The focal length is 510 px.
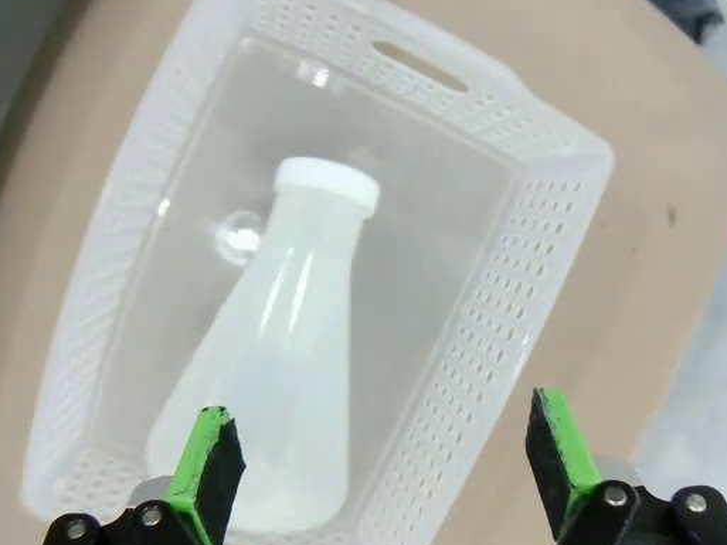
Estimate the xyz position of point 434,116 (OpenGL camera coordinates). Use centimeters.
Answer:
(4.1, 9.2, -29.1)

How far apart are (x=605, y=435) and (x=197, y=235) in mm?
320

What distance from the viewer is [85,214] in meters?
0.265

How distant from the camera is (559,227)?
0.247 m

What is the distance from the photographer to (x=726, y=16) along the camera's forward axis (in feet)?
1.101

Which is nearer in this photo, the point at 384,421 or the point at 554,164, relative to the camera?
the point at 554,164

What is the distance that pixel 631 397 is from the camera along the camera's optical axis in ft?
1.133

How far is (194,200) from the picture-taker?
0.276 metres

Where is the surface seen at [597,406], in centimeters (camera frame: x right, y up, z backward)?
(17.2, -9.8, -34.1)

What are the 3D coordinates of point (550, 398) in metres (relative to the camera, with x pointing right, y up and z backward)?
(0.050, -0.034, -0.128)

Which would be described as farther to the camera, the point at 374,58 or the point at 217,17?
the point at 374,58

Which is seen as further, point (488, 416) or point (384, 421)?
point (384, 421)

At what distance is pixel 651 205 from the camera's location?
32.7 centimetres

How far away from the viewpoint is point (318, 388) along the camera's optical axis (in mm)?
230

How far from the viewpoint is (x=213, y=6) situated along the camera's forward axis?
0.205m

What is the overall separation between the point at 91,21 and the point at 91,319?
0.582 ft

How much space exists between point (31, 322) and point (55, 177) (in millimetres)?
88

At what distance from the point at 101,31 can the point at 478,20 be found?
9.05 inches

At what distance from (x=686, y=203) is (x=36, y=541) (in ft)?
1.789

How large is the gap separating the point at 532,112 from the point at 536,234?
2.67 inches

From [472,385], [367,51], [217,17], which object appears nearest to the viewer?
[217,17]

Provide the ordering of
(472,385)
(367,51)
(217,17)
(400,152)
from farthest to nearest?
1. (400,152)
2. (472,385)
3. (367,51)
4. (217,17)

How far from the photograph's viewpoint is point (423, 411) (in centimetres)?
30.4
